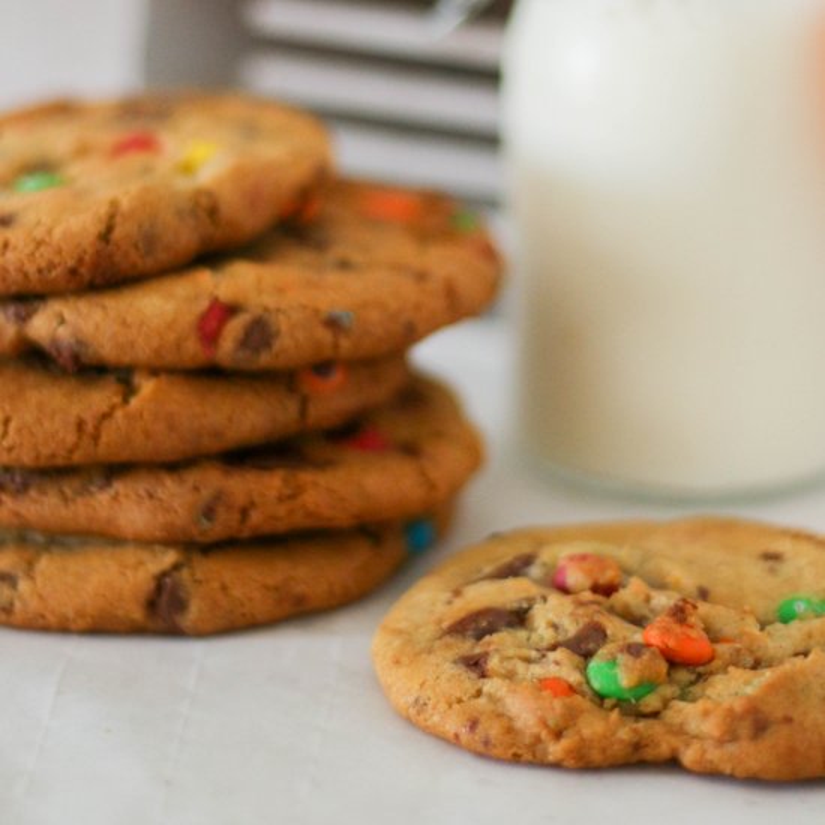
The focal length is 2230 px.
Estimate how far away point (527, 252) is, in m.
0.529
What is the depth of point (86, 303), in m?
0.423
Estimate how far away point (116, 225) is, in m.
0.425
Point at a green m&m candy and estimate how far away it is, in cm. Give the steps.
Location: (612, 683)
Edges: (587, 669), (644, 696)
Size in pixels = √((644 - 587)² + (696 - 669)²) = 63 px
Real size ≈ 1.1 cm
Depth = focal length × real size / size in pixels = 2230 × 1.1 / 63 = 38.9 cm
